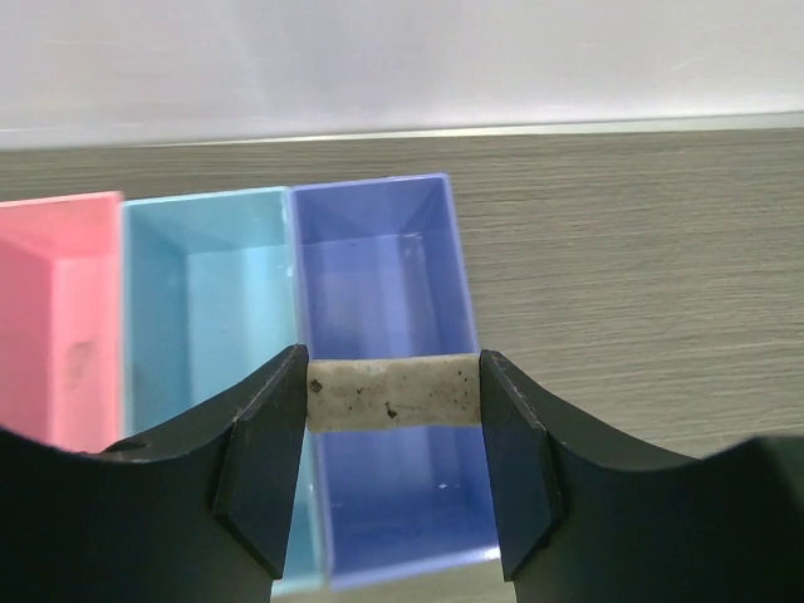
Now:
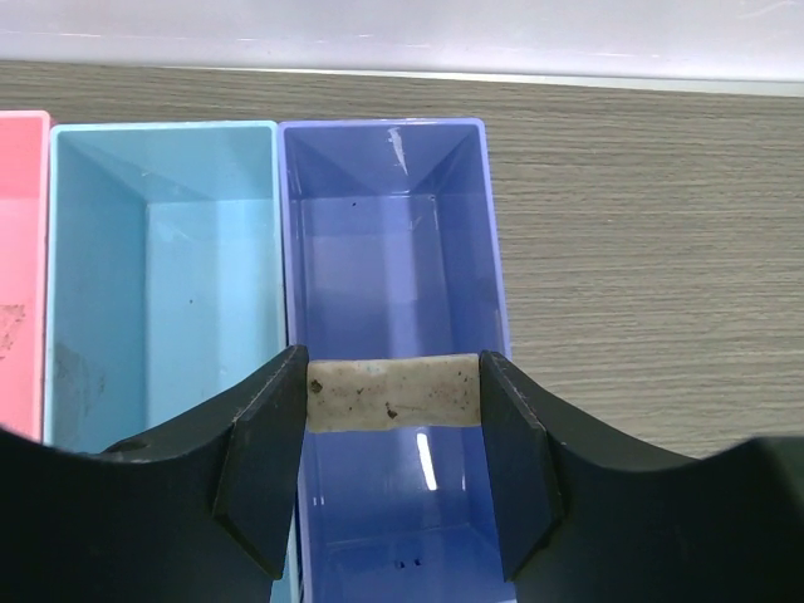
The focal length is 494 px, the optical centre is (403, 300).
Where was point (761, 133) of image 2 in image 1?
[696, 162]
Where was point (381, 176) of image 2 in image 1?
[373, 221]
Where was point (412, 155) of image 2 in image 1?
[396, 203]
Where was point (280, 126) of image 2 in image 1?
[290, 189]
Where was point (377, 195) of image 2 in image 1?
[371, 236]
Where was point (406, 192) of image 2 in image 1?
[395, 233]
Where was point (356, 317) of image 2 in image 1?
[359, 337]
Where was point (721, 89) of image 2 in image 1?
[659, 128]
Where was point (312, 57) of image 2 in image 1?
[313, 127]
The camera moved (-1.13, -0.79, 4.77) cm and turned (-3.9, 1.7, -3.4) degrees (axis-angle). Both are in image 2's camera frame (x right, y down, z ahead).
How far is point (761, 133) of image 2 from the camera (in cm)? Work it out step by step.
Same point in image 1: (696, 162)
Lens distortion: small
Without the rotation = (696, 162) rotated by (3.9, -1.7, 3.4) degrees = (691, 145)
Shift in x = 691 − 761 = -70 px
Pixels from centre = 691 − 403 = 288 px
Depth = (focal length × move right − pixels from centre × move ahead) / shift = (494 × (-1.13) − 288 × 4.77) / (-70) = (-558.22 − 1373.76) / (-70) = -1931.98 / (-70) = 27.6 cm
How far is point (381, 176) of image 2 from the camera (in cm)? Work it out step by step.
Same point in image 1: (373, 221)
Lens distortion: small
Without the rotation = (373, 221) rotated by (3.9, -1.7, 3.4) degrees = (364, 184)
Shift in x = 364 − 381 = -17 px
Pixels from centre = 364 − 403 = -39 px
Depth = (focal length × move right − pixels from centre × move ahead) / shift = (494 × (-1.13) − (-39) × 4.77) / (-17) = (-558.22 − (-186.03)) / (-17) = -372.19 / (-17) = 21.9 cm
